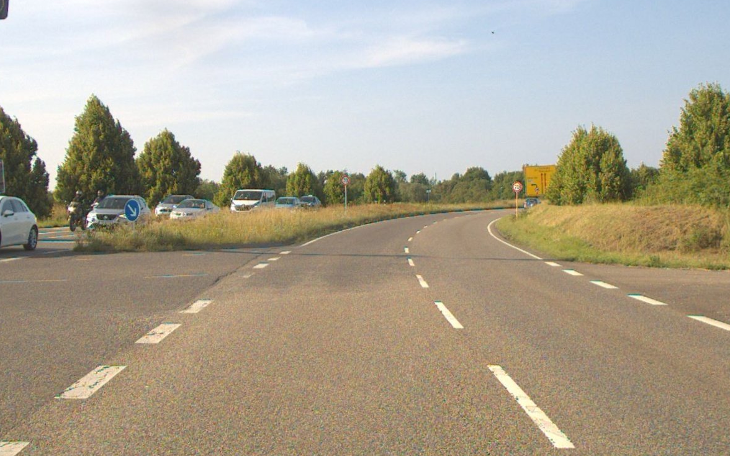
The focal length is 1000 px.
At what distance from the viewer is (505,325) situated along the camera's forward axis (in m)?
12.7

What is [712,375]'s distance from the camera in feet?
30.1

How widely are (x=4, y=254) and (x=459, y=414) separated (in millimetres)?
20760

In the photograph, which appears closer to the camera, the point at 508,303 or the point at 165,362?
the point at 165,362

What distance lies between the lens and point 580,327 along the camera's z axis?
12.4 m

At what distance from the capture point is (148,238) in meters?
27.9

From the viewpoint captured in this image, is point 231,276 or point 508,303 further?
point 231,276

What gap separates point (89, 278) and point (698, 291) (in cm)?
1118

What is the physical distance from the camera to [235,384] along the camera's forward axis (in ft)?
27.6

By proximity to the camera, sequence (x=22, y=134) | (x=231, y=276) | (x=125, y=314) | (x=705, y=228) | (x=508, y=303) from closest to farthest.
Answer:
(x=125, y=314), (x=508, y=303), (x=231, y=276), (x=705, y=228), (x=22, y=134)

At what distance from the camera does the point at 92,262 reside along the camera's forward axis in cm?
2299

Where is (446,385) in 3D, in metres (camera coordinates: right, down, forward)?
(0.68, 1.27, 8.54)

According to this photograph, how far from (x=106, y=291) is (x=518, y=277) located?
28.0 feet

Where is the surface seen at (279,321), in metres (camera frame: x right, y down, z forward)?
(-1.08, 1.12, 12.61)

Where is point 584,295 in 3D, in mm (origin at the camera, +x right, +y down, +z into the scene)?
(3745, 1090, 17198)

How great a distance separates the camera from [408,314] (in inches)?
536

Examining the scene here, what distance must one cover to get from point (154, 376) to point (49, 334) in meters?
3.05

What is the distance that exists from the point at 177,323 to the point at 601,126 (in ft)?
172

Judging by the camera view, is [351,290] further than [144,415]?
Yes

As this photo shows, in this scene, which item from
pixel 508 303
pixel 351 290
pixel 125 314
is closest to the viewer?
pixel 125 314

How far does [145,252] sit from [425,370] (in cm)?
1877

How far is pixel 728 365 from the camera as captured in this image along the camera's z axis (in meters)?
9.83

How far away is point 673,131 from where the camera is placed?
4729 centimetres
